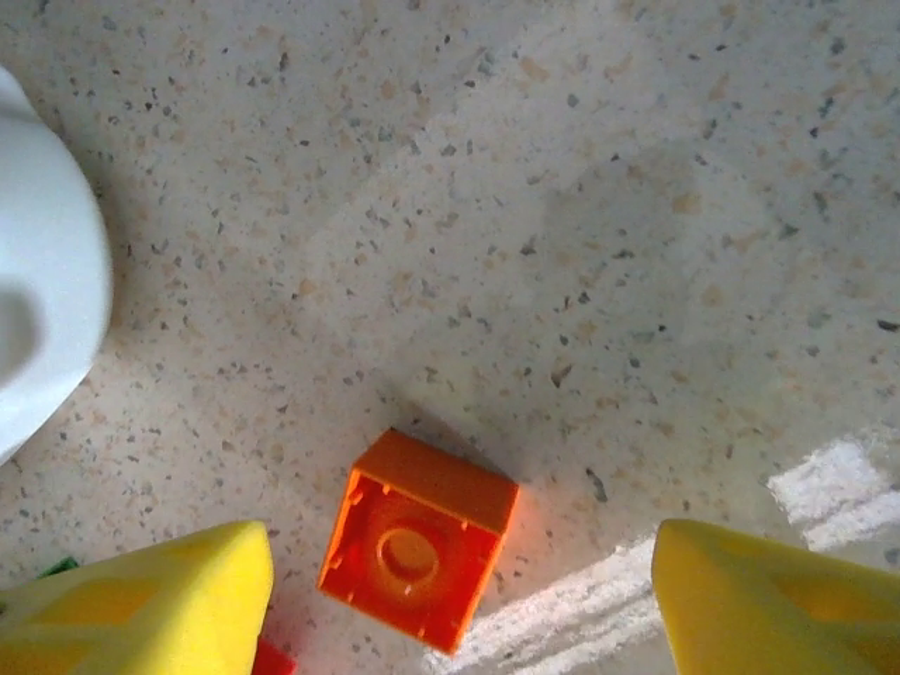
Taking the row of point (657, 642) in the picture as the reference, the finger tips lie above it.
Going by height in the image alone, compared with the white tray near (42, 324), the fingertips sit lower.
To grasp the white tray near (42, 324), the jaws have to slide left.
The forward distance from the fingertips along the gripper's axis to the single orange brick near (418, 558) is 1.2 cm.
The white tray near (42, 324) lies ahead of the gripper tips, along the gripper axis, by 2.7 cm.
